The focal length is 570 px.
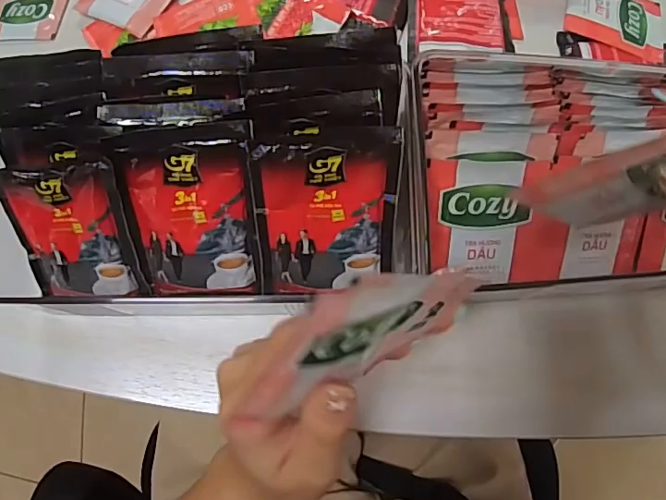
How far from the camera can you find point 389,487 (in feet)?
1.451

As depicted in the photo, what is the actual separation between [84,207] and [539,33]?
29.2 centimetres

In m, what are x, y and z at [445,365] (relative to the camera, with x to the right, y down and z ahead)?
(0.059, 0.061, 0.290)

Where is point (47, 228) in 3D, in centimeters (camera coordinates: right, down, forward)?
(-14.0, -1.0, 25.2)

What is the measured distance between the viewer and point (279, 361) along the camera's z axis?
0.490 ft

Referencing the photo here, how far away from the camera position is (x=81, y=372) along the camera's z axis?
11.10 inches

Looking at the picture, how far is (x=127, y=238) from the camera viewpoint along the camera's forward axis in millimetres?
258

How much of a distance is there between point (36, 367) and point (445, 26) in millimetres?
314

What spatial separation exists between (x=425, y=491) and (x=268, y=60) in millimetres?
358

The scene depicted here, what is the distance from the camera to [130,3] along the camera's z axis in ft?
1.067

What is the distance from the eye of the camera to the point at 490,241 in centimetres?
28.0

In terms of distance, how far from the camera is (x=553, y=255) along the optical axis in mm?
285

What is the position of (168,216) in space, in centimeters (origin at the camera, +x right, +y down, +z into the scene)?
(-7.7, -1.5, 25.6)

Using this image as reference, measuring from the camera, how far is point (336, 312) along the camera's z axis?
5.58 inches

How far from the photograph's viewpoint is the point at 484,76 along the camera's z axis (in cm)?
24.6
